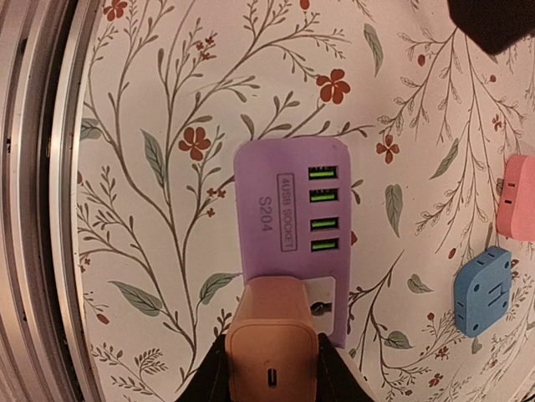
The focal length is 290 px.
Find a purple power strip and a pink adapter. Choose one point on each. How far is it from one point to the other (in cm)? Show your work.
Purple power strip: at (277, 209), depth ≈ 11.9 cm
Pink adapter: at (515, 221), depth ≈ 15.4 cm
Difference in the image plane ≈ 17.6 cm
Depth difference = 15.4 - 11.9 = 3.5 cm
Distance = √(difference in the image plane² + depth difference²) = √(17.6² + 3.5²) = 17.9 cm
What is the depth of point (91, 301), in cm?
14.3
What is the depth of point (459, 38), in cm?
14.4
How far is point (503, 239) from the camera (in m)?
0.17
